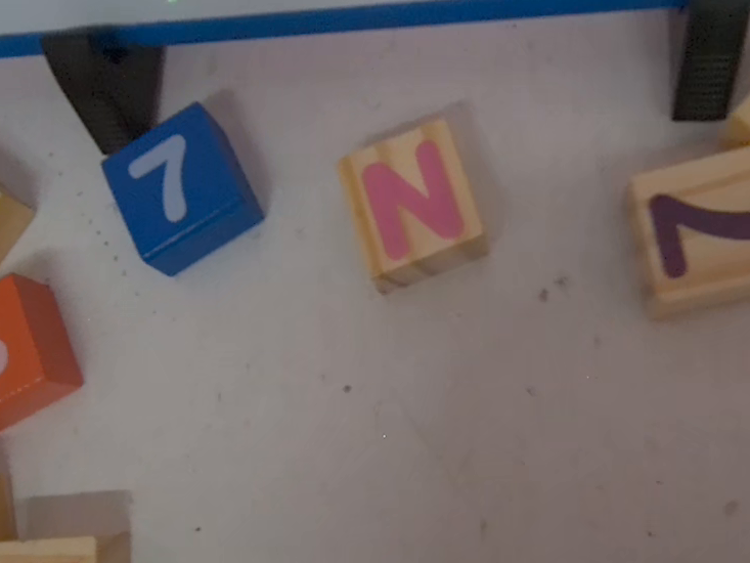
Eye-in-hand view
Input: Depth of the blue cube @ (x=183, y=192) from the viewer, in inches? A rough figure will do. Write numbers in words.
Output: Seven inches.
